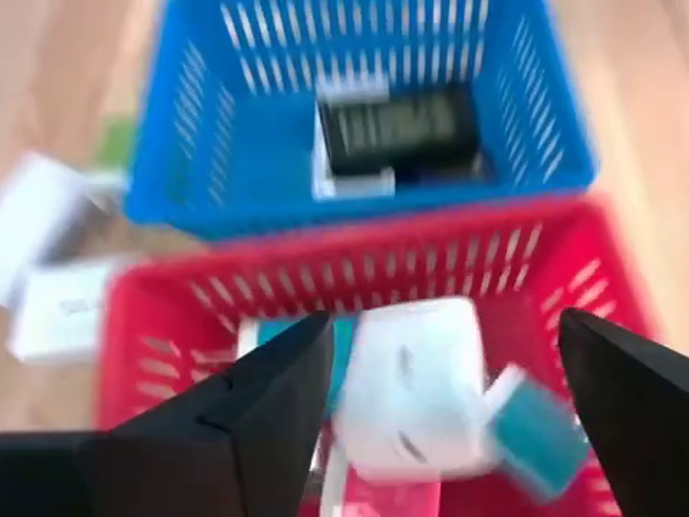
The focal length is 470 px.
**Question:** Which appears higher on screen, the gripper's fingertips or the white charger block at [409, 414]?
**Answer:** The gripper's fingertips are higher in the photo.

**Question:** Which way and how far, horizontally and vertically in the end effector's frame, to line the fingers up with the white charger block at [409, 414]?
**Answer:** The gripper should go 0.011 m to the left and 0.032 m down.

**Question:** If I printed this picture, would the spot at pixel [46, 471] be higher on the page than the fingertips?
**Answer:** No.

